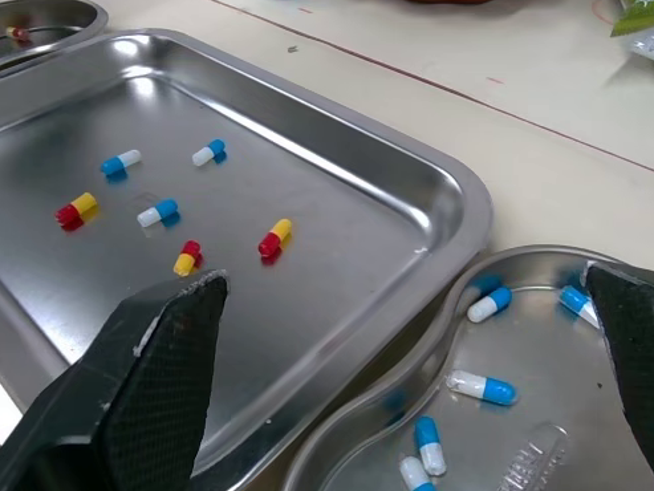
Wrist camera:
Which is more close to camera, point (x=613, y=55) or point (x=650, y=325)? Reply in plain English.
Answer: Of point (x=613, y=55) and point (x=650, y=325), the one in front from the camera's view is point (x=650, y=325).
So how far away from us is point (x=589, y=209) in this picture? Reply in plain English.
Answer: The depth of point (x=589, y=209) is 24.6 cm.
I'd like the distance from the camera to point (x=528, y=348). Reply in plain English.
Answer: The distance from the camera to point (x=528, y=348) comes out to 19.4 cm.
